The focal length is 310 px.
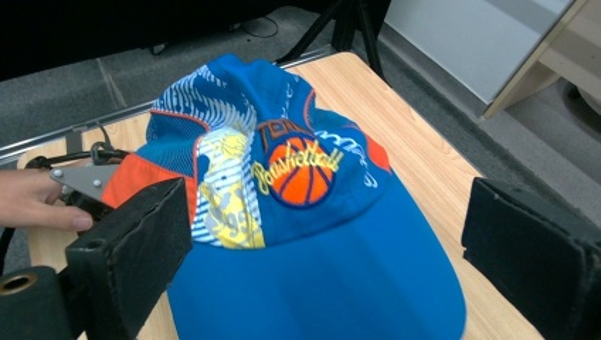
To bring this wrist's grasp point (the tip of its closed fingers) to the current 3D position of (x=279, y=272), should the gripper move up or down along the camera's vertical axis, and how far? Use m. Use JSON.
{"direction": "down", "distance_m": 0.041}

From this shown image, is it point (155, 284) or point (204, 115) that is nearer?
point (155, 284)

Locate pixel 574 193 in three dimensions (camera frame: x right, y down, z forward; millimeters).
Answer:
(1111, 96, 1236)

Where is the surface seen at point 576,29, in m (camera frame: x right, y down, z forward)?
(0.947, -0.483, 1.053)

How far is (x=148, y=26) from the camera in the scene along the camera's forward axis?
1336 millimetres

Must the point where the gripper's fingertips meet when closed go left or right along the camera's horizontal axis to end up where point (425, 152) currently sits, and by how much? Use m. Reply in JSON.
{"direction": "right", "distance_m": 0.197}

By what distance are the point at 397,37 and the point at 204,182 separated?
5.767 feet

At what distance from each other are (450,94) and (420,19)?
0.397m

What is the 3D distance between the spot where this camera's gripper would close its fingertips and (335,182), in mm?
36

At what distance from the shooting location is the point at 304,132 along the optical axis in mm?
145

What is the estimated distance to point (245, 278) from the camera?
0.471 feet

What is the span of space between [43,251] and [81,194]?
0.475 feet

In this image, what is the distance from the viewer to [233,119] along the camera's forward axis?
0.180 meters

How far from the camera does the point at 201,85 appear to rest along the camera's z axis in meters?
0.174

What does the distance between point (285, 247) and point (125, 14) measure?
1474 millimetres

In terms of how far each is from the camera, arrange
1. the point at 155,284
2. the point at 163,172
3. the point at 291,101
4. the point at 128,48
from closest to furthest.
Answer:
the point at 155,284 < the point at 163,172 < the point at 291,101 < the point at 128,48

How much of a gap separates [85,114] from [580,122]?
2253 millimetres

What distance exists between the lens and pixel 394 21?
164.1 cm

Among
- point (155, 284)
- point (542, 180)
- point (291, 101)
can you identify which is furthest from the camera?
point (542, 180)

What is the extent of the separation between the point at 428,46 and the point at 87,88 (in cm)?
160.0

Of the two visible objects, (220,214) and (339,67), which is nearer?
(220,214)

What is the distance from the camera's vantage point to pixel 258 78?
174 mm

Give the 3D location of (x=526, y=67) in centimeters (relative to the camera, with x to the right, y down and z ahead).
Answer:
(90.0, -40.7, 121.4)

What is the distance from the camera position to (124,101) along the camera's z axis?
4.297 feet

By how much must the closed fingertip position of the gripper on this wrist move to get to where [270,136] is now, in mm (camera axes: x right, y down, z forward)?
(-22, -21, 27)

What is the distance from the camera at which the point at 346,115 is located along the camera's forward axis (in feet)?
1.752

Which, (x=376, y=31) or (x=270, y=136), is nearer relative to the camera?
(x=270, y=136)
